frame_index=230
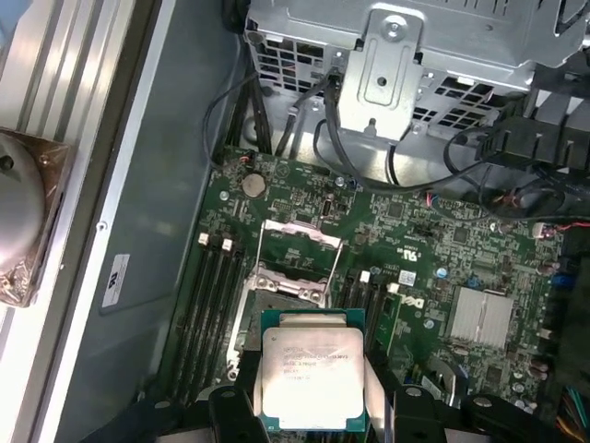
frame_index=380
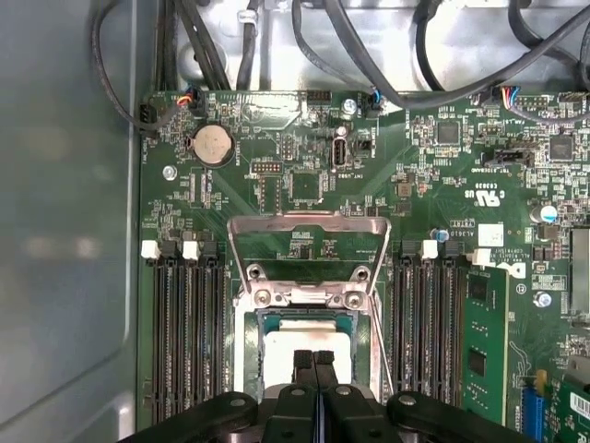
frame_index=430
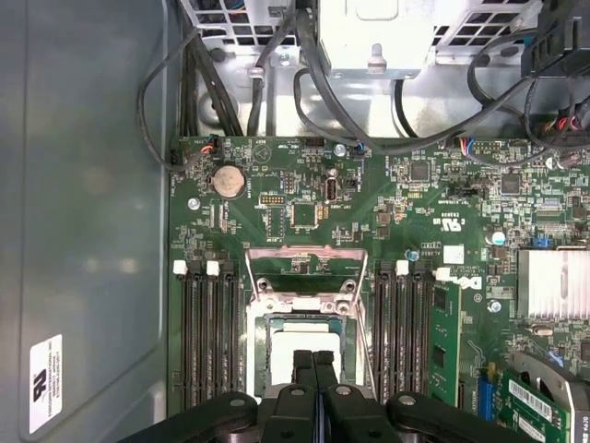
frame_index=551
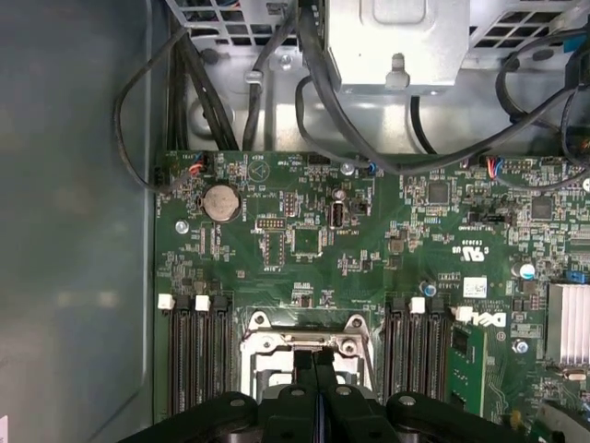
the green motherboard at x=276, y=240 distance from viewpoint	21 cm
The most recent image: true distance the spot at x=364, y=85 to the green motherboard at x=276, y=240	11 cm
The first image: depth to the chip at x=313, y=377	15 cm
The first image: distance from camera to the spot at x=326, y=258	31 cm
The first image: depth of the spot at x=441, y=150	33 cm
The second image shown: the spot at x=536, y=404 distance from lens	18 cm
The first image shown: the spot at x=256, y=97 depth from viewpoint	33 cm
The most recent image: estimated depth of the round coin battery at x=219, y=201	20 cm
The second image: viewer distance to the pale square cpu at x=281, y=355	17 cm
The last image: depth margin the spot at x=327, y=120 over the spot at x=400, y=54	10 cm
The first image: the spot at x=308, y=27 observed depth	24 cm
